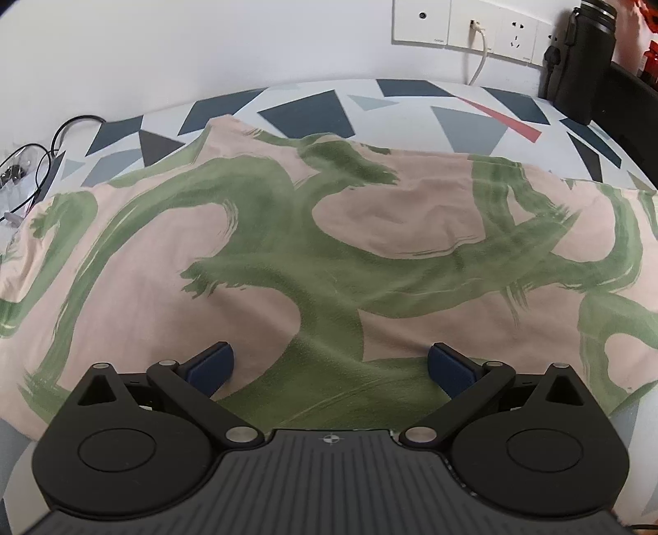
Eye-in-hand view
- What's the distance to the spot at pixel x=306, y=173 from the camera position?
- Measured from the camera, the spot at pixel x=306, y=173 is 236 mm away.
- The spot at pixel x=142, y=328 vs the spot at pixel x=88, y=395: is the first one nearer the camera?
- No
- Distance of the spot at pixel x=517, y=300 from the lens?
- The z-distance from the camera to the spot at pixel x=517, y=300 is 167 mm.
